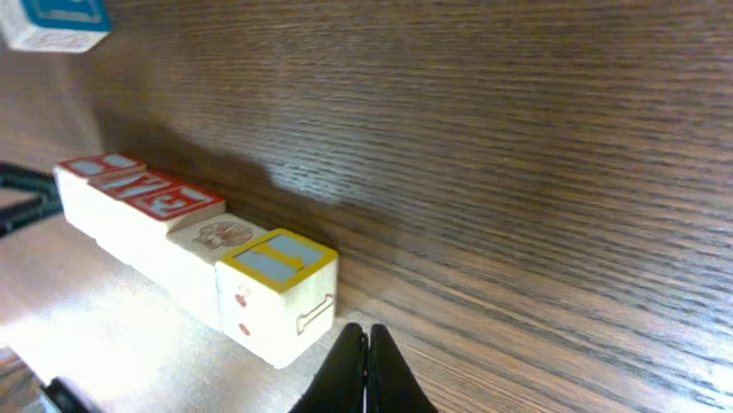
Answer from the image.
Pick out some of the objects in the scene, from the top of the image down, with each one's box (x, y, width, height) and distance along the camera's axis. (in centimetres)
white wooden block: [54, 154, 93, 83], 16.8 cm
white wooden block: [158, 213, 109, 117], 13.3 cm
white wooden block: [215, 228, 123, 140], 10.9 cm

